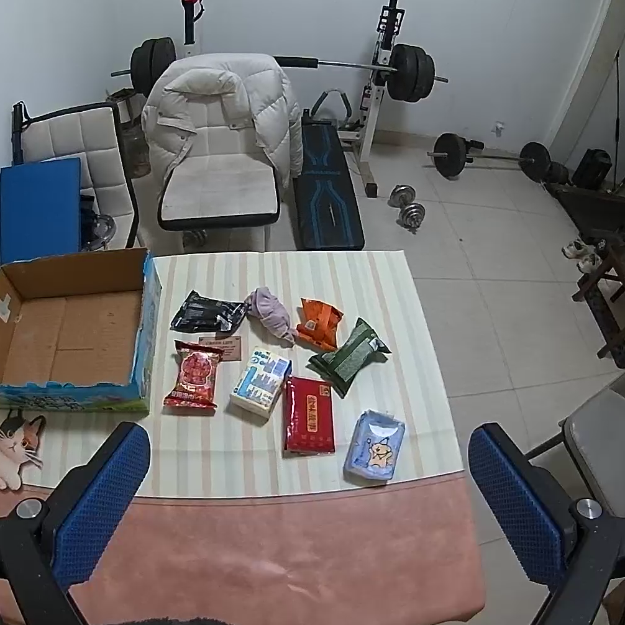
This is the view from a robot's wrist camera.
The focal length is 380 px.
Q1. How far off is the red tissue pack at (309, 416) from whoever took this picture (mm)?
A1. 567 mm

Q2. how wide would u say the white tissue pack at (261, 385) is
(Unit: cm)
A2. 6.3 cm

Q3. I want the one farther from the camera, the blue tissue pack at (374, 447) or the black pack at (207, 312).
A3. the black pack

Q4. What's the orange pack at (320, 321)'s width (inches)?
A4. 2.6 in

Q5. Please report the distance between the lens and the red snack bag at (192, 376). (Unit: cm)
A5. 58.0 cm

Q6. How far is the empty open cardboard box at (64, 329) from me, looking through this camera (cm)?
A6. 61.5 cm

